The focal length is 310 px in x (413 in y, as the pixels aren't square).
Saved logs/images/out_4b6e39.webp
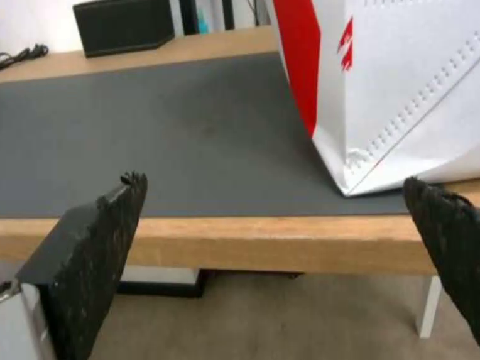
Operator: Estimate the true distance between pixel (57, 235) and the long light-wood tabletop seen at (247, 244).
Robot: 147mm
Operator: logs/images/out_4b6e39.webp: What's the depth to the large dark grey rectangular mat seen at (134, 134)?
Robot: 369mm
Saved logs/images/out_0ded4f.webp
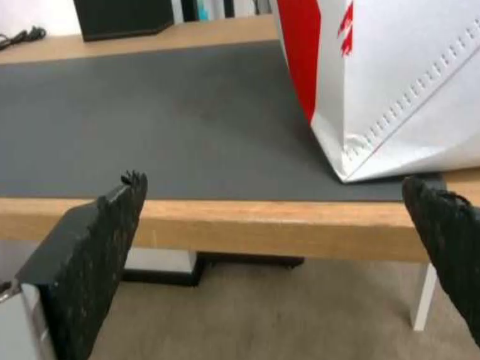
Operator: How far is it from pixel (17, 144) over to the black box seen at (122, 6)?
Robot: 470mm
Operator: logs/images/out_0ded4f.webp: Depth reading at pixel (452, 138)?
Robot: 207mm
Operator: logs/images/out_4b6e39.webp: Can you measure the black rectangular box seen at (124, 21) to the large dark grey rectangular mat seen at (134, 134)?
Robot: 466mm
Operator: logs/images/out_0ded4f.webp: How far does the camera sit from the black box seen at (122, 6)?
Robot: 730mm
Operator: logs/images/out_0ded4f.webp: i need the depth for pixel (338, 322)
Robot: 1047mm
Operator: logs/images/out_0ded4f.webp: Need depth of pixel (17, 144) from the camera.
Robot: 353mm
